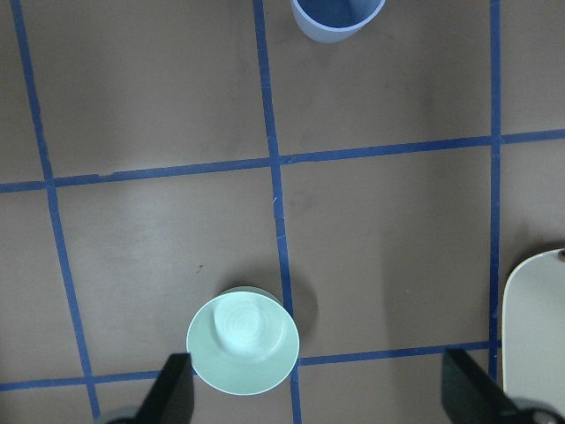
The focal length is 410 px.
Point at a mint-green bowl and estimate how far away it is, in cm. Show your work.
Location: (242, 336)
Edge pixels: (215, 298), (270, 389)
Apparent size = sqrt((270 - 215)^2 + (389 - 298)^2) = 106 px
Actual size: about 11.3 cm
Depth = focal length * actual size / apparent size = 410 * 11.3 / 106 = 43.7 cm
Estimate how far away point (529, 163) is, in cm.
43.7
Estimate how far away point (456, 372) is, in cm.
13.2
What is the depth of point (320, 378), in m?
0.487
